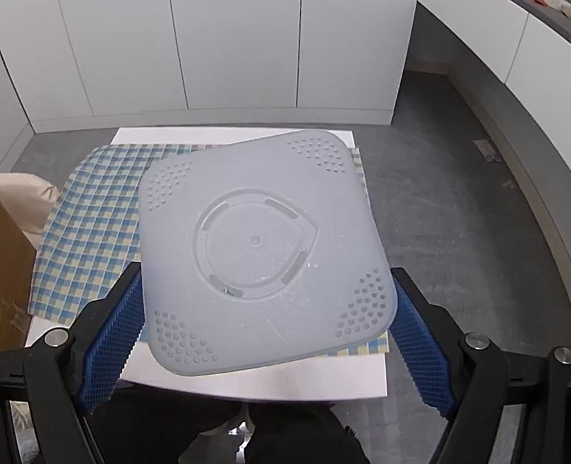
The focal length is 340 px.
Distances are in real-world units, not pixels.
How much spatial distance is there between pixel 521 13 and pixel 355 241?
774mm

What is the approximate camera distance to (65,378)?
0.060m

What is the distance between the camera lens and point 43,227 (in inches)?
22.61

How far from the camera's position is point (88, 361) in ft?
0.216

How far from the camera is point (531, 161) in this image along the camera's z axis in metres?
1.187

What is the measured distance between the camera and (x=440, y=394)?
6.9 centimetres

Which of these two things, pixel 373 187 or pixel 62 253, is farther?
pixel 373 187

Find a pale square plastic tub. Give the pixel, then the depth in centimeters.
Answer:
(262, 249), 10.5 centimeters

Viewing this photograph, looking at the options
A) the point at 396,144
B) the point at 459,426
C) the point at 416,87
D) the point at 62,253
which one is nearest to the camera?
the point at 459,426

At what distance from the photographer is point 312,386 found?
0.426 meters

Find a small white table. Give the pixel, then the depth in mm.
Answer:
[262, 382], 427 mm

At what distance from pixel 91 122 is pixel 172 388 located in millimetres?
1428

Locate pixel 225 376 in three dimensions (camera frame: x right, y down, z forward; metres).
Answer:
(-0.076, 0.197, 0.428)

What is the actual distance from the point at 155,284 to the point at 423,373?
8.2 cm

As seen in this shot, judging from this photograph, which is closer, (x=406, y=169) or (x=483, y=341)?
(x=483, y=341)

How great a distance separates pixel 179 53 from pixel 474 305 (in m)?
1.386

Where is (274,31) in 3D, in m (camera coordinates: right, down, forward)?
(-0.032, -0.721, 1.085)

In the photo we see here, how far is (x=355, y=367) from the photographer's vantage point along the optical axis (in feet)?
1.446

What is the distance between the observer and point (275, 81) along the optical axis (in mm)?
1269
